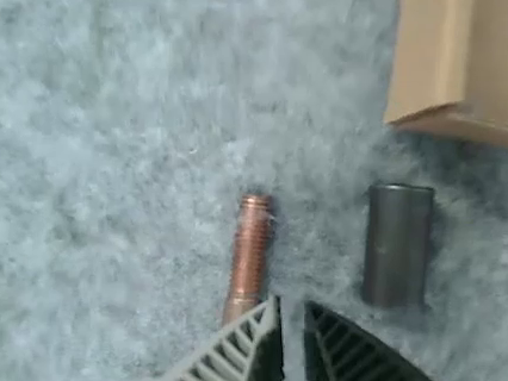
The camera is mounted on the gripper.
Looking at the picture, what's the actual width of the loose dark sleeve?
About 1.9 centimeters
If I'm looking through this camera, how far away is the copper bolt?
About 15.0 centimeters
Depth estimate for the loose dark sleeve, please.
About 14.9 centimeters
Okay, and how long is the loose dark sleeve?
About 3.4 centimeters
